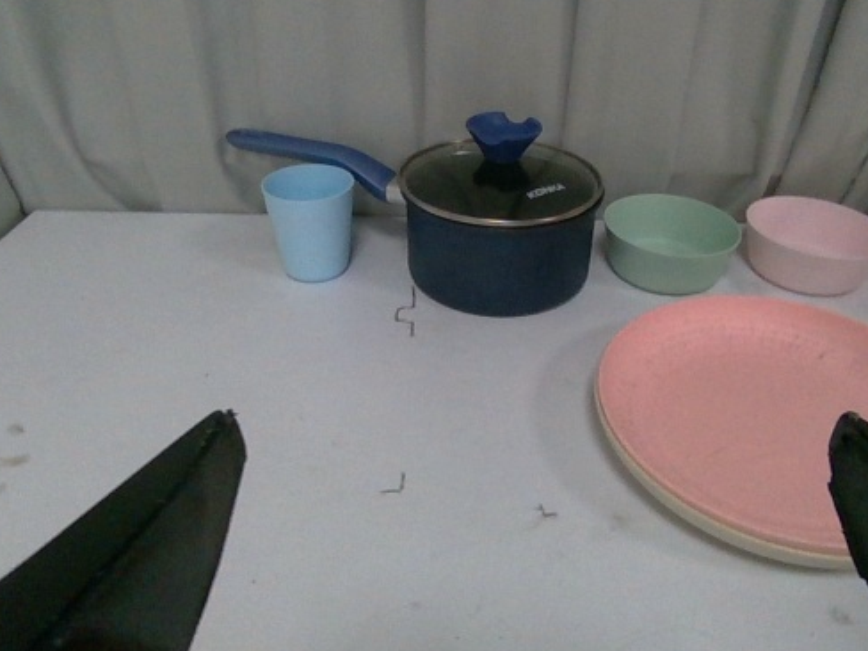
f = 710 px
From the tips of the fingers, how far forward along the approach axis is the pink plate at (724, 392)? In the pointing direction, the distance still to close between the jaws and the pink plate is 30.0 cm.
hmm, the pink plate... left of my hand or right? The lateral correction needed for the pink plate is to the right.
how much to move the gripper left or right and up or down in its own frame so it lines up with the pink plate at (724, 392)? In the end effector's frame, pointing the fingers straight at the pink plate at (724, 392) calls for a shift of 17.5 cm right and 24.7 cm down.
